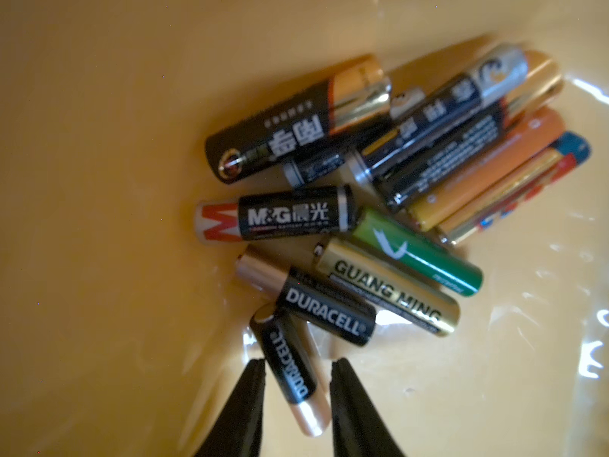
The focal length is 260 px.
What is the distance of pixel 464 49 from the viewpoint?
2.80 inches

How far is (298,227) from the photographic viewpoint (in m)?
0.076

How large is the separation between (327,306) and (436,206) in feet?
0.141

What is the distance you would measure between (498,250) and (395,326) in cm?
4.2

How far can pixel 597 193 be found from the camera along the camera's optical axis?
81 millimetres

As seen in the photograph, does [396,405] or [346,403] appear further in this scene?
[396,405]

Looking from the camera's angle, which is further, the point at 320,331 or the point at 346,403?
the point at 320,331

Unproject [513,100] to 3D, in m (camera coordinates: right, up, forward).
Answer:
(0.052, 0.030, 0.064)

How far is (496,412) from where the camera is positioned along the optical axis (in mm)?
106

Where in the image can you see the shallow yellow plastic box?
(56, 198)

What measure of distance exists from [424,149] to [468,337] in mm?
70

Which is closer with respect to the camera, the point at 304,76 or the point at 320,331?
the point at 304,76

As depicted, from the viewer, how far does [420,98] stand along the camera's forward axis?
0.220 ft

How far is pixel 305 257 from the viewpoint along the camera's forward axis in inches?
3.52

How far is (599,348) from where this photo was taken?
9.7 centimetres

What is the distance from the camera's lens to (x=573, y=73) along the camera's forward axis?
0.072m

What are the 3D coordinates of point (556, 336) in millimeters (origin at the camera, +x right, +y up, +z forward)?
(92, -37, 96)

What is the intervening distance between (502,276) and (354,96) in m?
0.077
